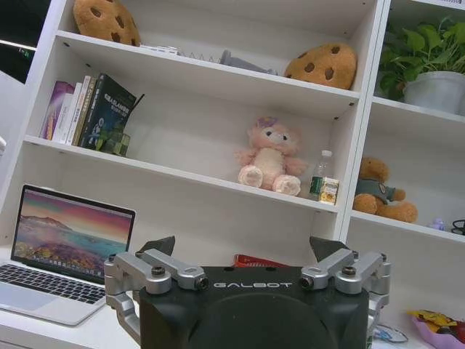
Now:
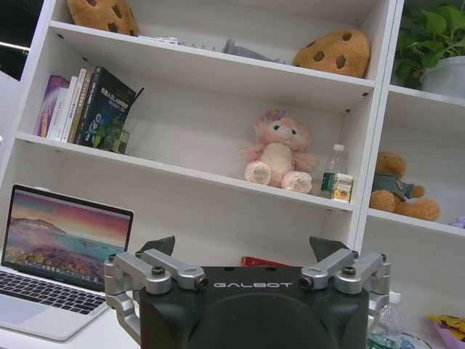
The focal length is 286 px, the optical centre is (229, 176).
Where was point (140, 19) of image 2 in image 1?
[141, 27]
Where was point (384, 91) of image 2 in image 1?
[368, 102]
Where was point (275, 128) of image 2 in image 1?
[268, 134]
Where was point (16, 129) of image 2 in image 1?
[24, 132]
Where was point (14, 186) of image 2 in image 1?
[25, 186]
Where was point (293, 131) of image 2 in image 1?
[285, 137]
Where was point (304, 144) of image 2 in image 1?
[295, 149]
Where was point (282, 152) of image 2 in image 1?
[274, 156]
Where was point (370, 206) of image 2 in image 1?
[353, 208]
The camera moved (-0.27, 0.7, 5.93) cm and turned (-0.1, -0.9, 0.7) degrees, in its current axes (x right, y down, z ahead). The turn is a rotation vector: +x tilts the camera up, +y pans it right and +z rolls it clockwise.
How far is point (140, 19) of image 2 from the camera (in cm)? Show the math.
In image 1: (141, 27)
Lens distortion: small
With the camera's turn undone = (141, 27) rotated by (0.1, 0.9, -0.7) degrees = (144, 28)
Disparity in y = 28 - 19 = 9 px, too small to triangulate
Depth ≈ 107.2 cm
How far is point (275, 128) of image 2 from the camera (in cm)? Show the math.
In image 1: (268, 134)
Lens distortion: small
With the camera's turn undone = (268, 134) rotated by (0.1, 0.9, -0.7) degrees = (272, 133)
Disparity in y = 133 - 128 = 5 px, too small to triangulate
Depth ≈ 90.5 cm
